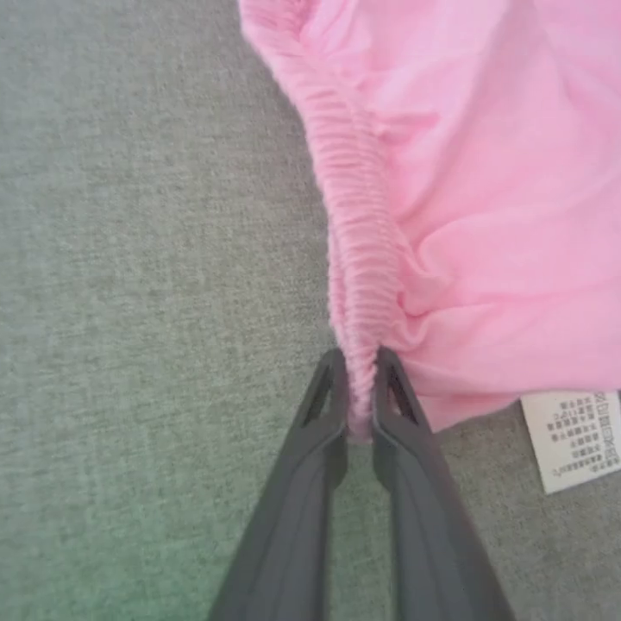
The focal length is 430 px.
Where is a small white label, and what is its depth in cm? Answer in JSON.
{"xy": [575, 440], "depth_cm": 11.4}
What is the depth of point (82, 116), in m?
0.12
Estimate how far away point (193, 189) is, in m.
0.12
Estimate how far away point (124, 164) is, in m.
0.12
